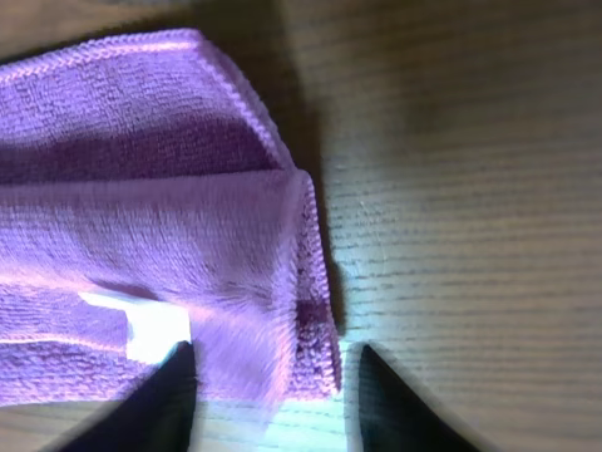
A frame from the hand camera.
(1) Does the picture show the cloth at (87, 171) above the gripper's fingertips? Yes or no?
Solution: Yes.
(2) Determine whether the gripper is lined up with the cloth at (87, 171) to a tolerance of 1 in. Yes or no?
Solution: No.
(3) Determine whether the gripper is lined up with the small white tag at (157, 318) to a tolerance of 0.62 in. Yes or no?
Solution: No.
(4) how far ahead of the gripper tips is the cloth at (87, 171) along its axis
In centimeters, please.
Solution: 5 cm.
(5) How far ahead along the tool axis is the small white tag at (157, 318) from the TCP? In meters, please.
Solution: 0.03 m.
